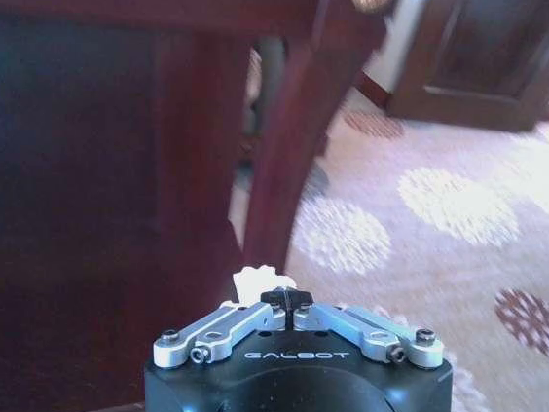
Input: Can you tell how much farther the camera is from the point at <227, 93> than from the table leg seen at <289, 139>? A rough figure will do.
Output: 33 centimeters
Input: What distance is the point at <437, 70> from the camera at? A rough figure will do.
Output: 182 centimeters
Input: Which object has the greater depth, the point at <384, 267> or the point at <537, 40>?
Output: The point at <537, 40>
